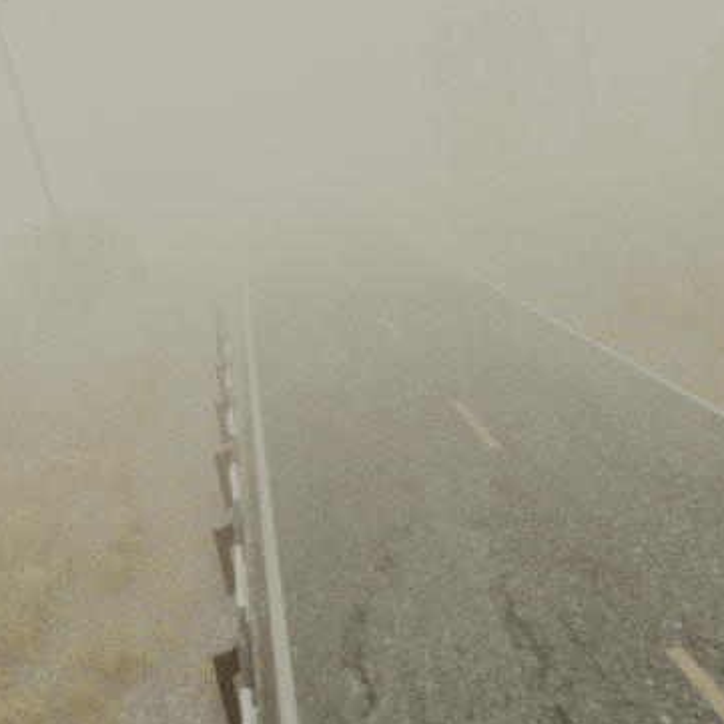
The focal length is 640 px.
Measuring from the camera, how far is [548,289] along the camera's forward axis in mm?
18261

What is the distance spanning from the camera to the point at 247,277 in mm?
25266

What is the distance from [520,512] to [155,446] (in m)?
7.34

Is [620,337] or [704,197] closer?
[620,337]

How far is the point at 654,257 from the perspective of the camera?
62.2 feet

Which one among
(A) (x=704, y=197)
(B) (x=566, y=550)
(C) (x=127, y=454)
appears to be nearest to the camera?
(B) (x=566, y=550)

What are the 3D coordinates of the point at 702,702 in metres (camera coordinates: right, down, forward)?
(2.87, 2.83, 6.03)

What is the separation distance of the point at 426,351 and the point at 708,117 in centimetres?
3111

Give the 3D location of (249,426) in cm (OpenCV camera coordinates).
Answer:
(-224, 118, 1273)

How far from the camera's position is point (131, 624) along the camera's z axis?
26.9 feet

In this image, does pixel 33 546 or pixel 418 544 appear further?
pixel 33 546

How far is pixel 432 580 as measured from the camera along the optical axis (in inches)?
310

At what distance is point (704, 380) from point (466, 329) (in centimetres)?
520

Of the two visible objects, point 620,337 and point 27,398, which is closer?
point 620,337

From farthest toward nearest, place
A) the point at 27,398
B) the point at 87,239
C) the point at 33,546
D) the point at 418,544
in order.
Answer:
the point at 87,239 → the point at 27,398 → the point at 33,546 → the point at 418,544

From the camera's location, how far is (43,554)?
9856 mm

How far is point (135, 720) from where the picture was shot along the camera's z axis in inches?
275

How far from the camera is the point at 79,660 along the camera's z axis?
7.83 metres

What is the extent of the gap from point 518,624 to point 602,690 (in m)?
1.01

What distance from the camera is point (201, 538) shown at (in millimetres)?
9543

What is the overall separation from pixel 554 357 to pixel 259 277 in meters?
14.3

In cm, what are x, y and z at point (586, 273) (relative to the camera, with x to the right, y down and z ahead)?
(665, -276, 1935)
